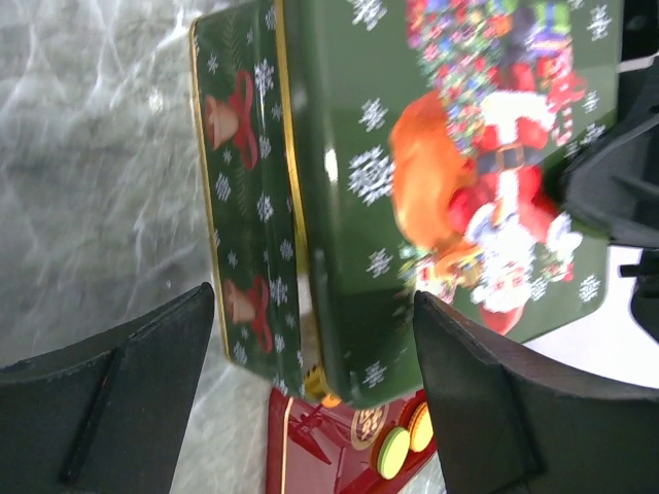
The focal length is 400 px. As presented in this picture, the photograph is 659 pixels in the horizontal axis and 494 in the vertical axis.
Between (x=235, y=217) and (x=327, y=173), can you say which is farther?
(x=235, y=217)

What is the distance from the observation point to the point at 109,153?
0.491 feet

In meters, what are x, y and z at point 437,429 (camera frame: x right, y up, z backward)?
(0.032, -0.052, -0.116)

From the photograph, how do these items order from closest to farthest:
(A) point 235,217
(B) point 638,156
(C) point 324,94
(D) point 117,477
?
(D) point 117,477
(C) point 324,94
(A) point 235,217
(B) point 638,156

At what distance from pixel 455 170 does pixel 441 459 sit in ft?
0.32

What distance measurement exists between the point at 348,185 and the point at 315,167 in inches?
0.48

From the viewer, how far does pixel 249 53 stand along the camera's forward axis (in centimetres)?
14.3

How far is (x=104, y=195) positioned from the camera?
151 mm

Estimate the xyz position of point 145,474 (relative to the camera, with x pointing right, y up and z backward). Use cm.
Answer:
(-4.4, -5.5, -9.7)

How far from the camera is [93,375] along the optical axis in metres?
0.07

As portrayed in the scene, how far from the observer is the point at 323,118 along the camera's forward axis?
12.5cm

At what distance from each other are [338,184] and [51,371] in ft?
0.29

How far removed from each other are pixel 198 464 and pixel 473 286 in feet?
0.54

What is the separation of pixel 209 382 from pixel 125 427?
120 millimetres

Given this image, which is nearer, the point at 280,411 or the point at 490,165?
the point at 490,165

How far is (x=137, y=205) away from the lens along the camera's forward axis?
161mm

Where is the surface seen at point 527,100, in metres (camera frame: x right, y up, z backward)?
(0.082, 0.061, -0.164)

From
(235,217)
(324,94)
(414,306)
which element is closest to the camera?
(324,94)

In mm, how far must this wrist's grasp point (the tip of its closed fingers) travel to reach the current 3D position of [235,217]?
51

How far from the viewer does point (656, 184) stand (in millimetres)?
205

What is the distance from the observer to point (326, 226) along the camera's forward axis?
13.3cm

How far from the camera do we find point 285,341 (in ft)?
0.56

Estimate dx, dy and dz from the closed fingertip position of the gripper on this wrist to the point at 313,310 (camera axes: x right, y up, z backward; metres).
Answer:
(0.001, -0.005, -0.001)

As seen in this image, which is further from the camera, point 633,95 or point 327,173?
point 633,95

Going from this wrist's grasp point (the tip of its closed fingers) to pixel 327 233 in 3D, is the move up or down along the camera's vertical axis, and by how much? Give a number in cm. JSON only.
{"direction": "up", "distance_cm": 2.3}

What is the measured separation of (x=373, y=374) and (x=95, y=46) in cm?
15.3

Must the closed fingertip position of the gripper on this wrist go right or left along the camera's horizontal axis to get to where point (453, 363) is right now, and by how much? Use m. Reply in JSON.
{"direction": "right", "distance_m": 0.037}
